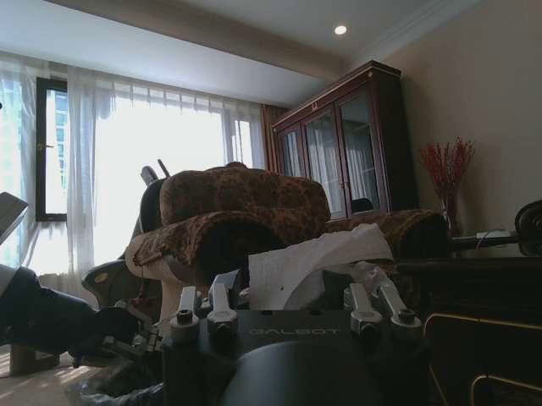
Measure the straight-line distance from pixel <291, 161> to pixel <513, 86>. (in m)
2.164 metres
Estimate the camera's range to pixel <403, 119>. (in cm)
298.8 centimetres
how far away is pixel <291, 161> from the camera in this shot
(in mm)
3888 millimetres
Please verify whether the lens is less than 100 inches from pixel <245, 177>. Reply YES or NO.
YES
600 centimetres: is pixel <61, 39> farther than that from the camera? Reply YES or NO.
NO
